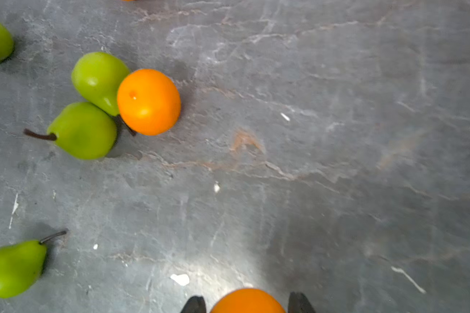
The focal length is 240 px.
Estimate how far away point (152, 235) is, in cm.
14.8
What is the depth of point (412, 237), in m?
0.111
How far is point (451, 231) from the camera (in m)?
0.107
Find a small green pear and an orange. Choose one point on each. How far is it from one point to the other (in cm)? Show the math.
Small green pear: pixel (8, 272), depth ≈ 14.7 cm
Orange: pixel (148, 93), depth ≈ 12.3 cm
Offset across the image ≈ 13.4 cm
Depth offset = 14.7 - 12.3 = 2.4 cm
Distance = sqrt(offset across the image^2 + depth offset^2) = sqrt(13.4^2 + 2.4^2) = 13.6 cm
